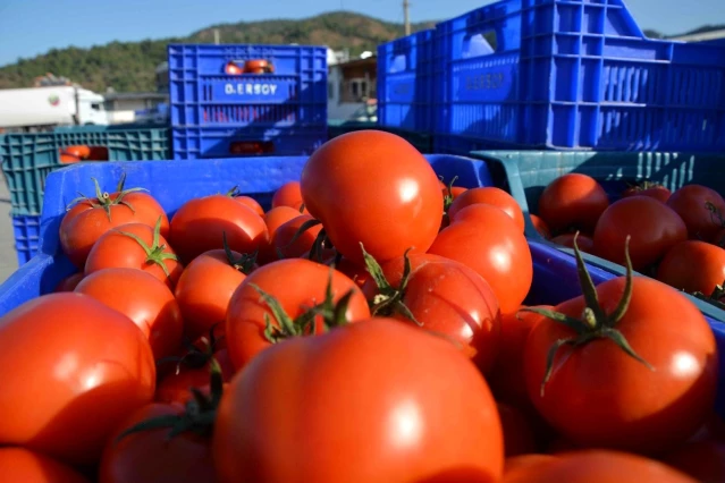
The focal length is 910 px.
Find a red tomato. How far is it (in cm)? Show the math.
Location: (622, 380)
Edges: (529, 391), (715, 348)
Apparent size = √((715 - 529)² + (391 - 348)²) = 191 px
Real size ≈ 7.6 cm
Distance from the camera = focal length · real size / apparent size = 910 · 7.6 / 191 = 36.2 cm
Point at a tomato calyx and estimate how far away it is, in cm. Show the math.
Location: (591, 316)
Edges: (542, 396), (630, 237)
Apparent size = √((630 - 542)² + (396 - 237)²) = 182 px
Real size ≈ 7.4 cm
Distance from the camera = focal length · real size / apparent size = 910 · 7.4 / 182 = 37.0 cm
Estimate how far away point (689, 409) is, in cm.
36.1
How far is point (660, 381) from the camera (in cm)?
35.8
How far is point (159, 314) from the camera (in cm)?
42.9
